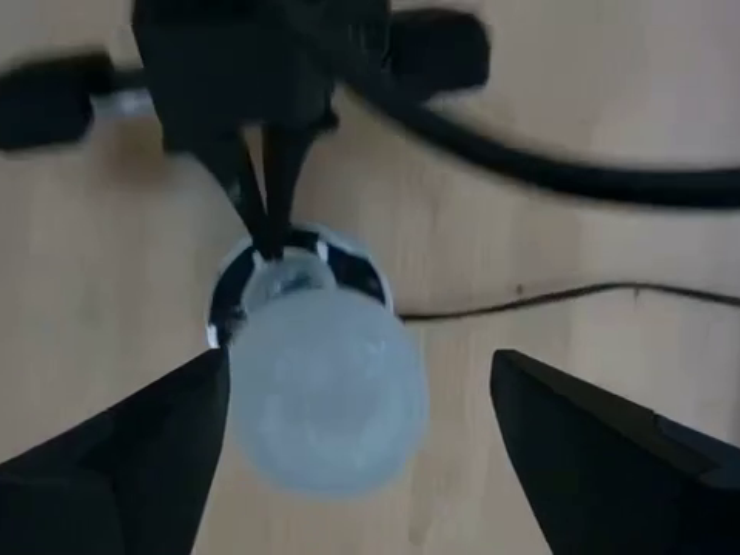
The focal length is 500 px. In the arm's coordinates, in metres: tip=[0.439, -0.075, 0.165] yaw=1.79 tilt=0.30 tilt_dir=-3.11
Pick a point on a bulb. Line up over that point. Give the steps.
Bulb: pixel (329, 380)
Going straight down, the gripper lands at: (347, 346)
Offset right in the picture ≈ -0.005 m
Offset up in the picture ≈ -0.009 m
Picture right, in the arm's axes = (cos(yaw), sin(yaw)) = (cos(1.79), sin(1.79)) = (-0.217, 0.976)
Picture up, in the arm's axes = (-sin(yaw), cos(yaw)) = (-0.976, -0.217)
Move = offset right * picture right + offset up * picture up = -0.005 * (-0.217, 0.976) + (-0.009) * (-0.976, -0.217) = (0.010, -0.003) m
New position = tip + move = (0.439, -0.075) + (0.010, -0.003) = (0.449, -0.078) m
Distance to move = sqrt(0.010^2 + (-0.003)^2) = 0.010 m
Lined up before moving (within 0.02 m)? 0.010 < 0.02, so yes
